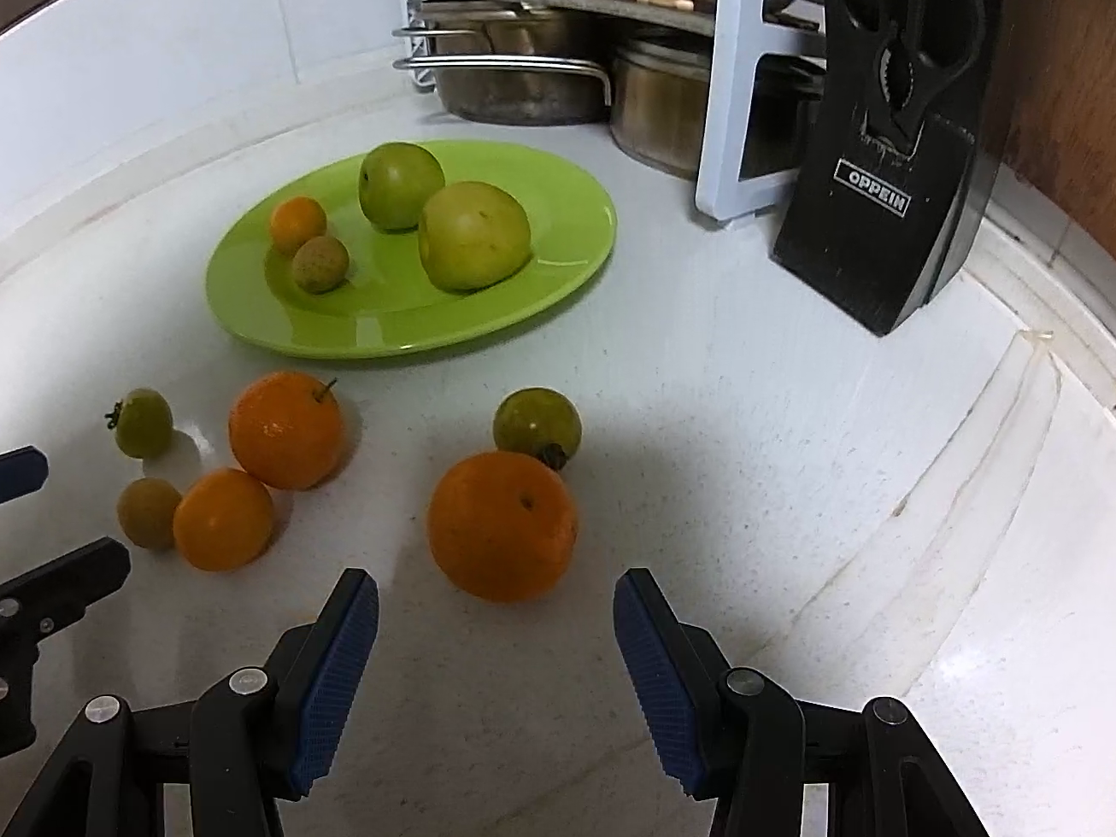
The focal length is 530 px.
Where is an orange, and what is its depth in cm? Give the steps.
Pixel: (499, 518)
Edge pixels: (429, 507), (573, 543)
Apparent size = sqrt((573 - 429)**2 + (543 - 507)**2) = 148 px
Physical size ~ 4.0 cm
Distance = focal length * physical size / apparent size = 530 * 4.0 / 148 = 14.3 cm
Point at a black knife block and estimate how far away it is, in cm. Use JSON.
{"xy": [879, 225], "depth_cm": 18.8}
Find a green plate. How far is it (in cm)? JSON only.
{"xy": [385, 310], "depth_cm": 23.1}
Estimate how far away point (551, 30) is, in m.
0.318
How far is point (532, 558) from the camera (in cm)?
13.1
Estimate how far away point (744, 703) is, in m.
0.068
